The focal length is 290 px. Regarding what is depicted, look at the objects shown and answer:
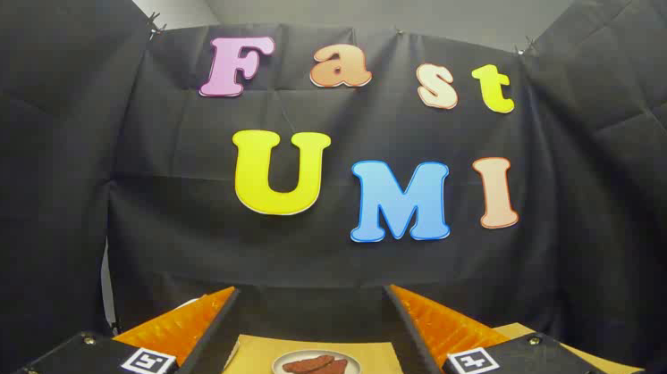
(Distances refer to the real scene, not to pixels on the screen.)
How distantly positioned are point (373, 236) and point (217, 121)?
0.677m

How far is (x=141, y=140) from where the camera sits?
0.852 meters

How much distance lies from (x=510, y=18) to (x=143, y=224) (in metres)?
2.958

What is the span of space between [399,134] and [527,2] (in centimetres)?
212.1

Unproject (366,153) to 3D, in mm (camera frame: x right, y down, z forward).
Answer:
(111, -128, 981)

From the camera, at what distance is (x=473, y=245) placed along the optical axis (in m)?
0.951

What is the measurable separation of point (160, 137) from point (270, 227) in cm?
52.1

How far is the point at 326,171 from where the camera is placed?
940mm

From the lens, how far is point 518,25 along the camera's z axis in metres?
1.807

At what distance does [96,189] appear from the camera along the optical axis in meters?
0.722

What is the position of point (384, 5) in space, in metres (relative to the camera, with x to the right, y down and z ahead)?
(0.451, -1.714, 1.960)

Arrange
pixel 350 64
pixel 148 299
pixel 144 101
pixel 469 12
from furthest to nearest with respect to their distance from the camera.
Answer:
pixel 469 12, pixel 350 64, pixel 144 101, pixel 148 299

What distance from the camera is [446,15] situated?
193.8cm

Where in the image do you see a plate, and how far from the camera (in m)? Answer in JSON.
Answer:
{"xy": [316, 369], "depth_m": 0.540}

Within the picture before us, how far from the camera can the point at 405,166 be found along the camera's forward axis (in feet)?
3.245

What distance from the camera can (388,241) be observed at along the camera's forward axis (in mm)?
913

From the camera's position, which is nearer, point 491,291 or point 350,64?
point 491,291
